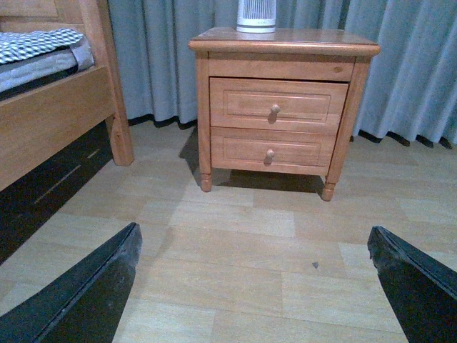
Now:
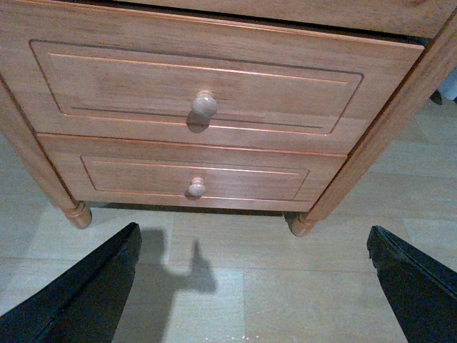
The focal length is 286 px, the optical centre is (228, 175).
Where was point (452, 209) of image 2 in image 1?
out of view
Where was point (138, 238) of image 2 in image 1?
on the gripper
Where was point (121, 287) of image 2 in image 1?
on the gripper
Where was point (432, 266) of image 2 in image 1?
on the gripper
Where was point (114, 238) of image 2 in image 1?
on the gripper
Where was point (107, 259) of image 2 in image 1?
on the gripper
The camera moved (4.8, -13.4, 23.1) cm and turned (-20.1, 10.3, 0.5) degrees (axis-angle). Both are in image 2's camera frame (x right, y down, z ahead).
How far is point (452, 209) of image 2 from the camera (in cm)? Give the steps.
Match in image 1: out of view, so can't triangulate
Depth by eye: about 65.4 cm
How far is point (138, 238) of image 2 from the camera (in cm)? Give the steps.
Match in image 1: it moves with the camera, so can't triangulate
Depth by eye: about 10.0 cm
